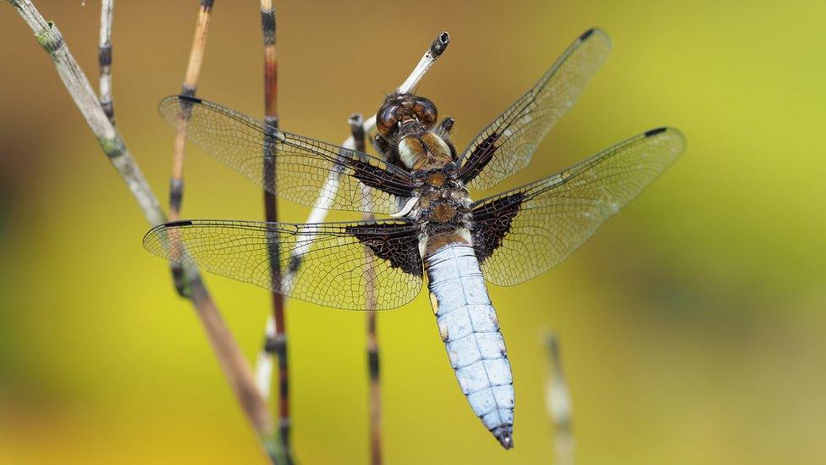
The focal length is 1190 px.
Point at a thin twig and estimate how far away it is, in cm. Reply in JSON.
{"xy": [324, 207], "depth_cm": 14.8}
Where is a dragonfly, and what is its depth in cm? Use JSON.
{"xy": [418, 214], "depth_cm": 14.8}
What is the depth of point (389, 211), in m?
0.15
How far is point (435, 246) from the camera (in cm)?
14.6
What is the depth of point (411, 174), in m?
0.15
